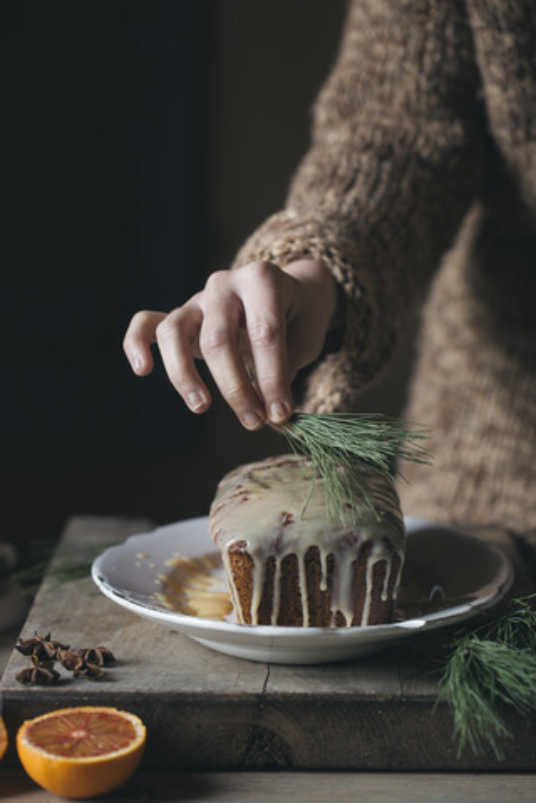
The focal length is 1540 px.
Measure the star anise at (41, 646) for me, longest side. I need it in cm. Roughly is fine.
My estimate is 3cm.
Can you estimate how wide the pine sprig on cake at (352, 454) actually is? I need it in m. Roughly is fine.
Best guess: 0.08m.
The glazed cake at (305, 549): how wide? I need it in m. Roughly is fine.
It's about 0.12m across.
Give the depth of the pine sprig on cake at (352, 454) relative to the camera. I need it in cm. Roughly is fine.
It's about 99cm away.
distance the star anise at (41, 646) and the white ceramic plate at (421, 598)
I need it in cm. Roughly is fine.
Close to 25cm.
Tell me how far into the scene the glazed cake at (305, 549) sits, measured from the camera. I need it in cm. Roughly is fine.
It's 92cm away.
